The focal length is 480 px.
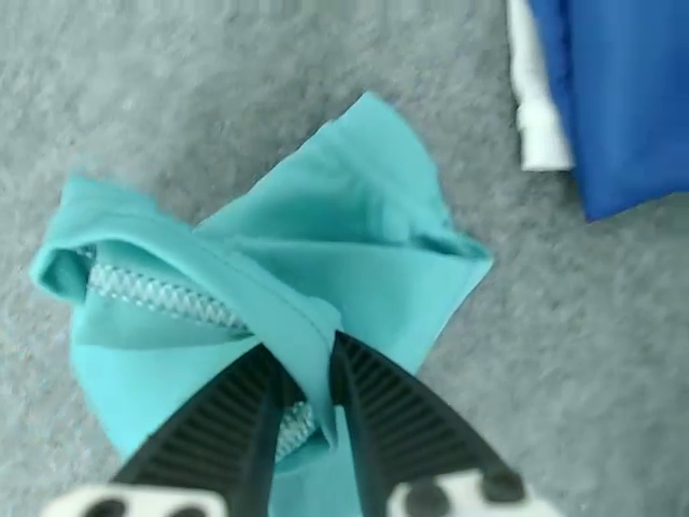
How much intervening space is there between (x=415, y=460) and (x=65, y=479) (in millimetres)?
209

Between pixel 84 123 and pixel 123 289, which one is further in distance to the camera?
pixel 84 123

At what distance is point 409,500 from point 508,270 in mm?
165

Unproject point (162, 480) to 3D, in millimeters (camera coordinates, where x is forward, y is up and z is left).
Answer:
(80, -36, 30)

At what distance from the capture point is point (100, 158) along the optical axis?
234 millimetres

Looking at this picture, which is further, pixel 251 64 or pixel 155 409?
pixel 251 64

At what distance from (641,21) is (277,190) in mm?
158

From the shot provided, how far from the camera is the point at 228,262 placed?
11.7 centimetres

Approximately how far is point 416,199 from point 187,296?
0.10 meters

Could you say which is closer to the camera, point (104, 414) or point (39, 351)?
point (104, 414)

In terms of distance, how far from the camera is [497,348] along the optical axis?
0.718 ft

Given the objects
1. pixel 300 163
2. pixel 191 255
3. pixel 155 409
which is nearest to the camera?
pixel 191 255

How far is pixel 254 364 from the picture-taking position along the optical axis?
0.11 metres

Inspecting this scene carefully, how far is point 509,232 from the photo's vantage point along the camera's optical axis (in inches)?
8.74

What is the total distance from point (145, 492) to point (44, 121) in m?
0.22

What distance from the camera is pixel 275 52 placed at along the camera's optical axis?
0.763 ft

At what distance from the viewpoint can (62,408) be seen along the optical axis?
226 millimetres

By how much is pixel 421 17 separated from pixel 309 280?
14.0 centimetres

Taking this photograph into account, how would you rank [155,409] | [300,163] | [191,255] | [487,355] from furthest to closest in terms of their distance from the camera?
[487,355]
[300,163]
[155,409]
[191,255]

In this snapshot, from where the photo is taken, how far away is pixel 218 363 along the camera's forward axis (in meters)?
0.13

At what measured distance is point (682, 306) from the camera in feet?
0.71

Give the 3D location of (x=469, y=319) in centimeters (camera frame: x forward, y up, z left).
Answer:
(22.0, -2.7, -5.7)

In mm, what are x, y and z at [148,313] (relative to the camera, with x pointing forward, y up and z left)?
(127, -14, 51)
